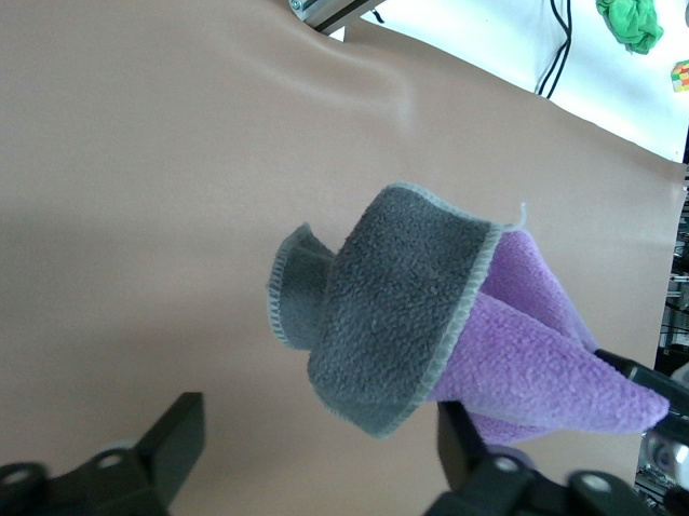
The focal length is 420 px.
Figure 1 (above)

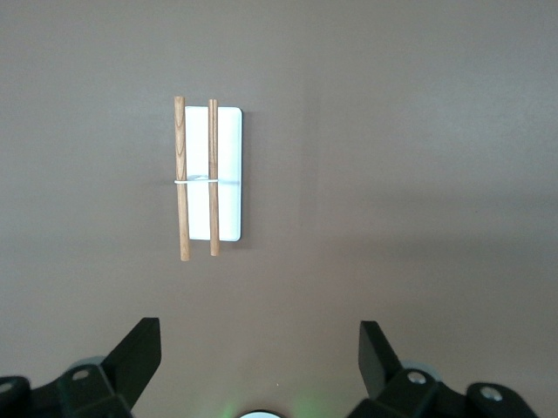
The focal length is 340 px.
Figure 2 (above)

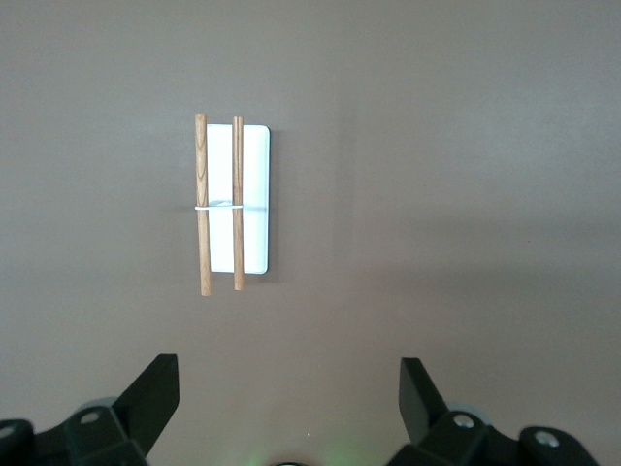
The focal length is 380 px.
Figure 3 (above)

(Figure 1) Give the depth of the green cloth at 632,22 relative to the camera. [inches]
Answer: ~35.6 in
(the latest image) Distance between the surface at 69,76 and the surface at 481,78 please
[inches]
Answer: ~25.6 in
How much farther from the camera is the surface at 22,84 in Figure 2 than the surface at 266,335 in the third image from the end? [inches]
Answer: 3.7 in
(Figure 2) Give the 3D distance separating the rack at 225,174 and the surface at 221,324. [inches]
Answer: ~11.7 in
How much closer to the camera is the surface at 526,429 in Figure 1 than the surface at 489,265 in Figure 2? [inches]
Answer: 18.4 in
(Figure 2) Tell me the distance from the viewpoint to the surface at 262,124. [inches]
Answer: ~23.4 in
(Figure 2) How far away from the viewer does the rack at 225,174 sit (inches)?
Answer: ~23.7 in
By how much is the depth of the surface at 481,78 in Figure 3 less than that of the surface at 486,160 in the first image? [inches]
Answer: 5.0 in
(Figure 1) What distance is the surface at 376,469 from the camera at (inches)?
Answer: ~24.8 in
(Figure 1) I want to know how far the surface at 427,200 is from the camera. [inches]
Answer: ~5.7 in
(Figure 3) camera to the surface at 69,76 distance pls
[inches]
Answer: ~23.6 in
